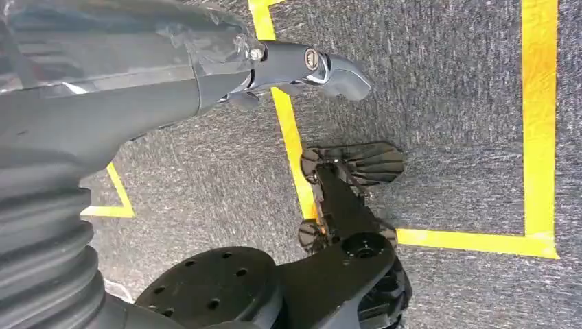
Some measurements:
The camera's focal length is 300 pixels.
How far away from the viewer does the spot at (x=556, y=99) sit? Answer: approx. 42.4cm
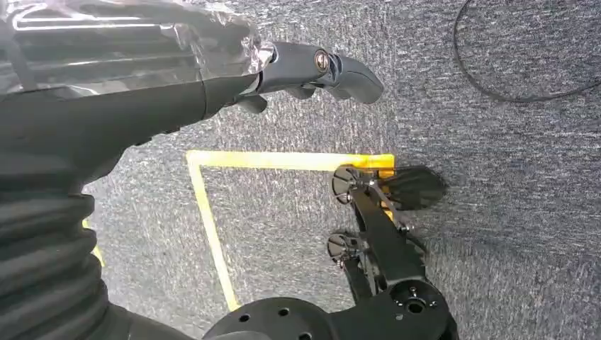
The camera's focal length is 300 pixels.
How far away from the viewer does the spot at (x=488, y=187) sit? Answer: approx. 51.2cm
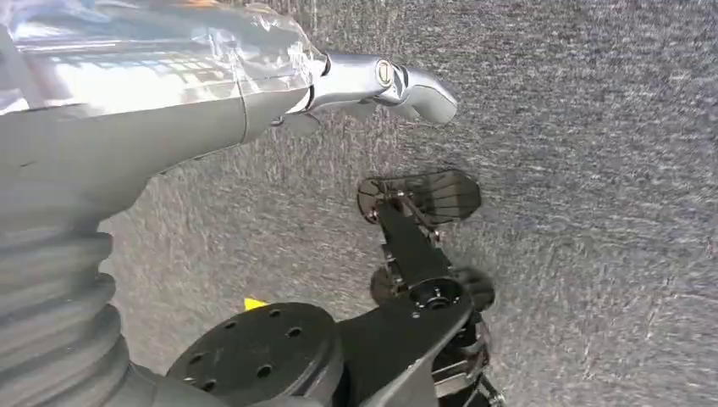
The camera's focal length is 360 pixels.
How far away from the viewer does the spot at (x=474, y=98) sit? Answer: approx. 49.6cm
